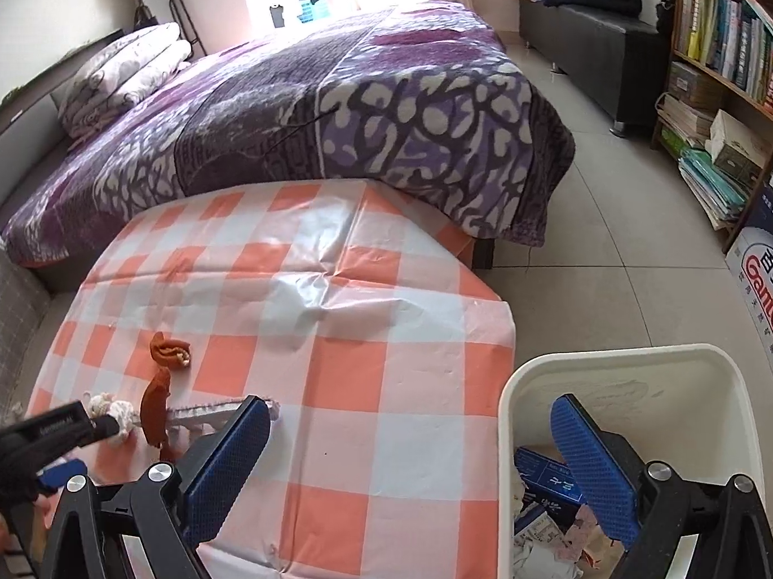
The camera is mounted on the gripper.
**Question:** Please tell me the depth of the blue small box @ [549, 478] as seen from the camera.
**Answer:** 35.1 cm.

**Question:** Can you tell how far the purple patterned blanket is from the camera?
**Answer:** 37.2 cm.

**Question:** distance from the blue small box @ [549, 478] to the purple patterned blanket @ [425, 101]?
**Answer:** 47.6 cm.

